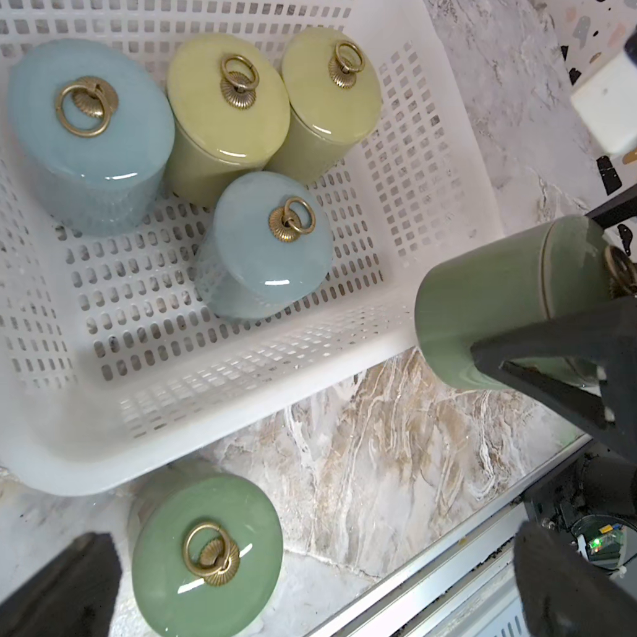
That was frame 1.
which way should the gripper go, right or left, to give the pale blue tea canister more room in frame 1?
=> right
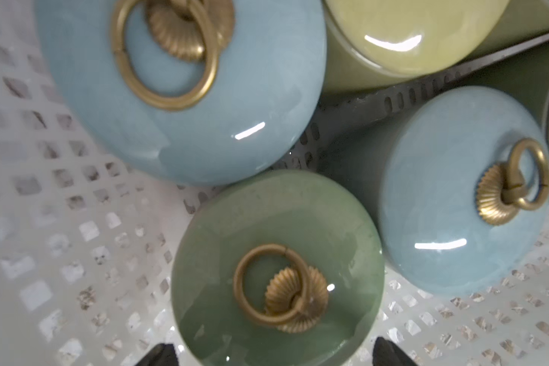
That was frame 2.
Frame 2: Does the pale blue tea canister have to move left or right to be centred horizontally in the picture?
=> right
